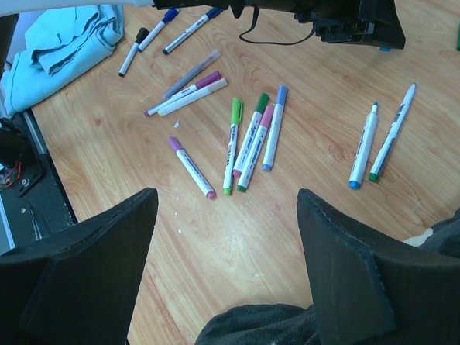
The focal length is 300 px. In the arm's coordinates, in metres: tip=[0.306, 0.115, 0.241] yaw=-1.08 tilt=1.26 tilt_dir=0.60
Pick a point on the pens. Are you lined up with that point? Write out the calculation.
Pens: at (246, 146)
Going straight down, the gripper lands at: (299, 242)
Error right in the picture ≈ -0.061 m
Error up in the picture ≈ 0.126 m
Picture right, in the arm's axes = (cos(yaw), sin(yaw)) = (cos(-1.08), sin(-1.08)) = (0.471, -0.882)
Picture up, in the arm's axes = (-sin(yaw), cos(yaw)) = (0.882, 0.471)
Move = error right × picture right + error up × picture up = -0.061 × (0.471, -0.882) + 0.126 × (0.882, 0.471) = (0.082, 0.113) m
New position = tip + move = (0.306, 0.115) + (0.082, 0.113) = (0.388, 0.228) m
Length of the move = √(0.082² + 0.113²) = 0.140 m
Lined up (within 0.02 m)? 0.140 ≥ 0.02, so no
